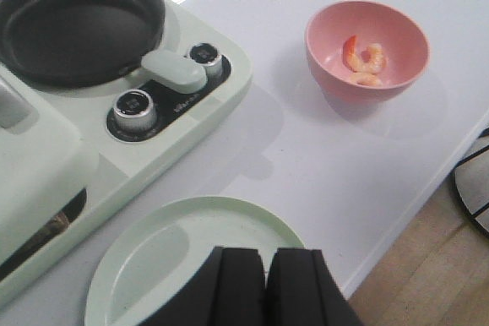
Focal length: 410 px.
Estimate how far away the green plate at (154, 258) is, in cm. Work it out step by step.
Real size ≈ 16.2 cm
Edge pixels: (88, 296), (270, 213)
Size in pixels = √((270 - 88)² + (296 - 213)²) = 200 px
Depth = focal length × real size / size in pixels = 410 × 16.2 / 200 = 33.2 cm
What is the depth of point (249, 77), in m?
0.406
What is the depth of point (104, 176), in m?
0.335
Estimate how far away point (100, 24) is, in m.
0.427
